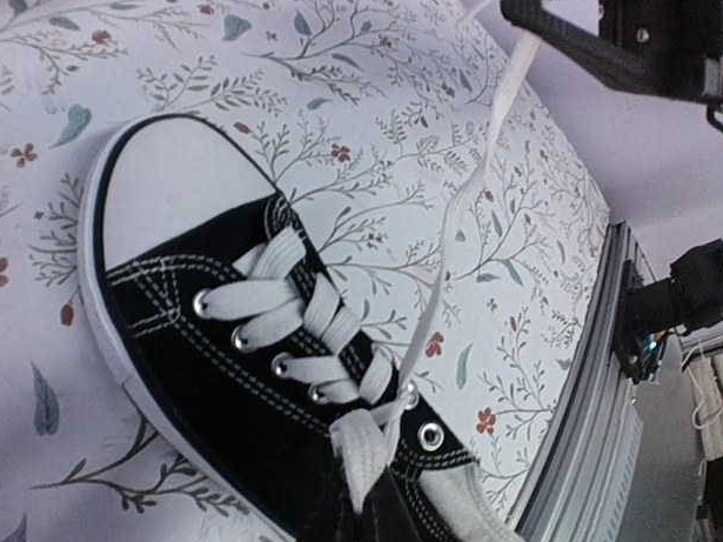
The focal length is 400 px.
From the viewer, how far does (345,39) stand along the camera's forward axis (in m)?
0.284

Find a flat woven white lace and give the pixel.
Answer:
(359, 456)

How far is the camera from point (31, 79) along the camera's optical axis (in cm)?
13.4

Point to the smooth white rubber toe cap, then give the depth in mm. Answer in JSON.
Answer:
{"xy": [179, 186], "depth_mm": 123}

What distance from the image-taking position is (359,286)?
0.678 feet

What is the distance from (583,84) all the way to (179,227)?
61.0 centimetres

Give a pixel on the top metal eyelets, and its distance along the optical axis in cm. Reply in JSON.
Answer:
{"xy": [432, 435], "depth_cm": 12.8}

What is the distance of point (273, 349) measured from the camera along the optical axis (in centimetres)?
12.7

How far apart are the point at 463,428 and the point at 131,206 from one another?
0.654 feet

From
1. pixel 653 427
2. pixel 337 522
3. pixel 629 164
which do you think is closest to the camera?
pixel 337 522

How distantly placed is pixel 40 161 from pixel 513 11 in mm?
212

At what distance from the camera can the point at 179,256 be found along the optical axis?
0.118 metres

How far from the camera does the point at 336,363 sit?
12.6 centimetres

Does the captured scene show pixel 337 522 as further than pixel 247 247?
No

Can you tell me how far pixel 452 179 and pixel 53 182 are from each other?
0.257 meters

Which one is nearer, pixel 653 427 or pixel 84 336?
pixel 84 336

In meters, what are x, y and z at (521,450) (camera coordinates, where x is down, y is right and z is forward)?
(0.119, 0.106, 0.234)

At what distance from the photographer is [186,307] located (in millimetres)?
117

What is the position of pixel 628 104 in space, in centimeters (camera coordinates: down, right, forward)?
(-25.1, 40.3, 47.7)

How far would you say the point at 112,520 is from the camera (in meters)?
0.105
